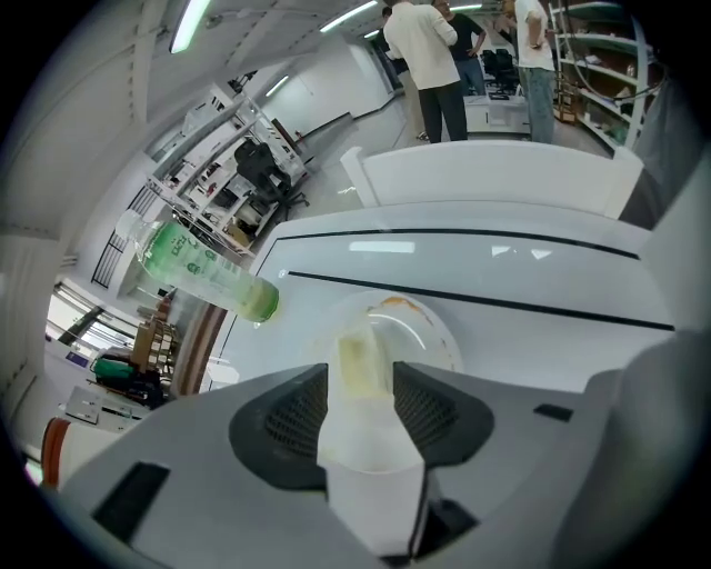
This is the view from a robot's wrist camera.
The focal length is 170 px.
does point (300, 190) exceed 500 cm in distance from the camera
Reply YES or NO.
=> NO
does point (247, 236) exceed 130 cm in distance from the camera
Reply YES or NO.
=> YES
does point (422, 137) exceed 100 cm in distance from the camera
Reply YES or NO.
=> YES
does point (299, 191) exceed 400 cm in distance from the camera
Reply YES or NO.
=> NO
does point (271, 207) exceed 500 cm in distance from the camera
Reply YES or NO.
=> NO
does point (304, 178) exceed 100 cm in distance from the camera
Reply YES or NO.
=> YES
